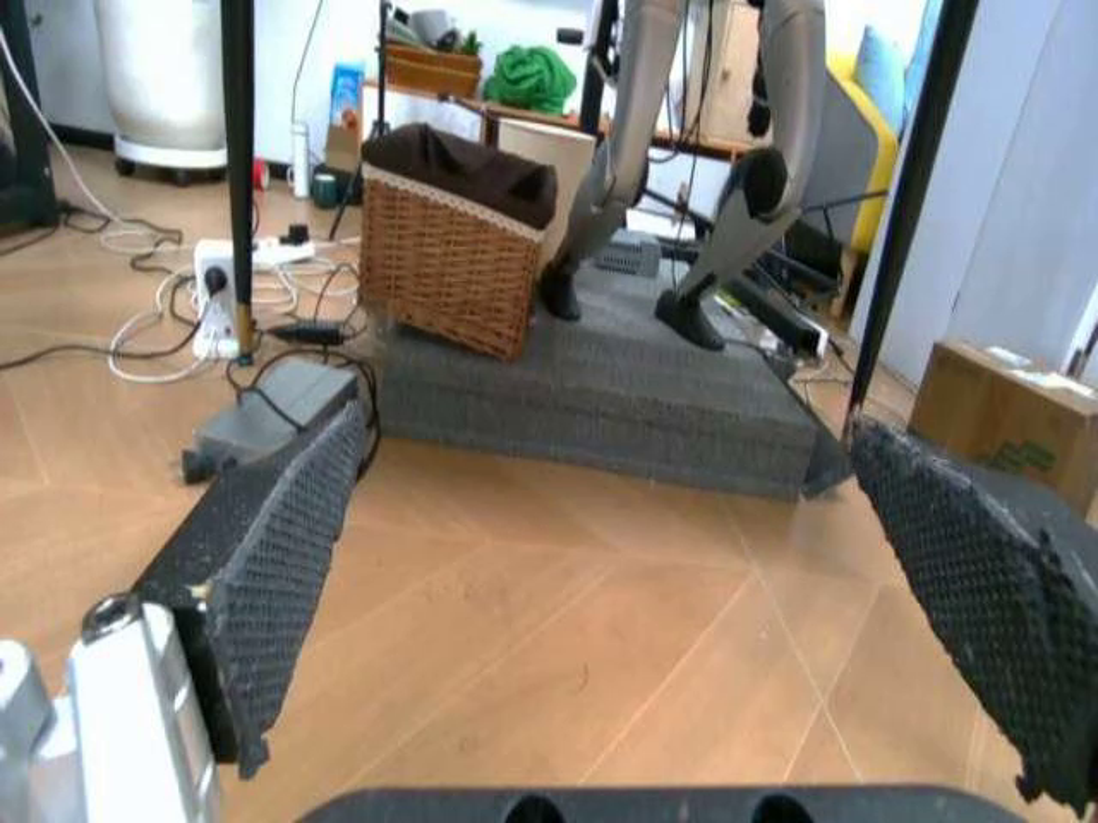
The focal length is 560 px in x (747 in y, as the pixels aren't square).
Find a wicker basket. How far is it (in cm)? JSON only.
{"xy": [448, 264], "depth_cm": 92.8}
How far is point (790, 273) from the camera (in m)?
2.066
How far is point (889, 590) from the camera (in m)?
0.833
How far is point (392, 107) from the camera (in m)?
2.139
